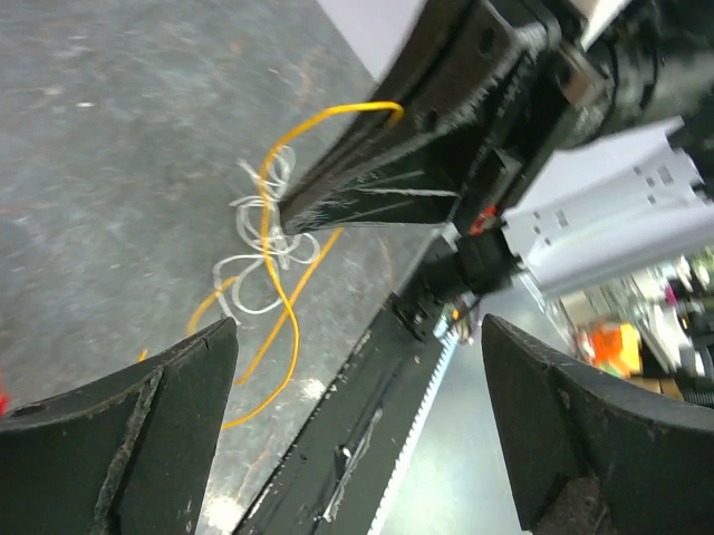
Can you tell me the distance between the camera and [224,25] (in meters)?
0.56

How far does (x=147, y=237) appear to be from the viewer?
1.253 feet

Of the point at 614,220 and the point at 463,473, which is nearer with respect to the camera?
the point at 614,220

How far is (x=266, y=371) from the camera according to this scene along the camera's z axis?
41.3 centimetres

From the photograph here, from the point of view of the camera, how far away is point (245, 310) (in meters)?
0.42

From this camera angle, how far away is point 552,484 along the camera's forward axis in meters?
0.09

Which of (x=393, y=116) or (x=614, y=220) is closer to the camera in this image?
(x=393, y=116)

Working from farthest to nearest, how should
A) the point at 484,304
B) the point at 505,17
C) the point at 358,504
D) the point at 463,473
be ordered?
the point at 484,304 > the point at 463,473 > the point at 358,504 > the point at 505,17

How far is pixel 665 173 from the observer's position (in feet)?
1.43

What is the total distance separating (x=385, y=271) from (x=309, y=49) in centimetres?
36.8

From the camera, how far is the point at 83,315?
1.065 feet

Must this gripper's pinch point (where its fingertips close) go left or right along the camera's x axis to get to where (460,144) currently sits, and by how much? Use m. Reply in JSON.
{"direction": "right", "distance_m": 0.041}

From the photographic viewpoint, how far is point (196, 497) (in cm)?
11.2

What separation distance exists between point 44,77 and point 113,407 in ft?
1.38

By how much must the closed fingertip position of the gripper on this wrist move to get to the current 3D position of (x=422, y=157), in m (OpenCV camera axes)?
(0.026, -0.065, 0.030)

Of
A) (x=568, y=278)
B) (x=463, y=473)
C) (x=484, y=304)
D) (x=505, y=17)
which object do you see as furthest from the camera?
(x=568, y=278)

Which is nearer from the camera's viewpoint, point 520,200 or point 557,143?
point 557,143

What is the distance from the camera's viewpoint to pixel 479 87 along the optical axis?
14.2 cm

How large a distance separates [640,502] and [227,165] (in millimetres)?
473

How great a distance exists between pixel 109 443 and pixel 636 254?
2.921ft

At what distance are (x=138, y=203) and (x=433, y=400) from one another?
40.3 centimetres

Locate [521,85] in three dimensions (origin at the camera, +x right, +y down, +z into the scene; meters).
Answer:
(0.052, -0.061, 0.144)

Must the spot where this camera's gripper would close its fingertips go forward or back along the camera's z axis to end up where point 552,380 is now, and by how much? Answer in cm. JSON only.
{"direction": "back", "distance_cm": 5.6}

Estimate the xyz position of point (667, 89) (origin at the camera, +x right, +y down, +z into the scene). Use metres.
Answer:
(0.129, -0.076, 0.183)

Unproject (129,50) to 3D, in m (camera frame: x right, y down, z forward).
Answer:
(-0.239, -0.223, 0.442)

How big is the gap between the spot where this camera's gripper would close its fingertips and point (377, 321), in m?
0.40

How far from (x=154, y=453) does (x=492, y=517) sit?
576 mm
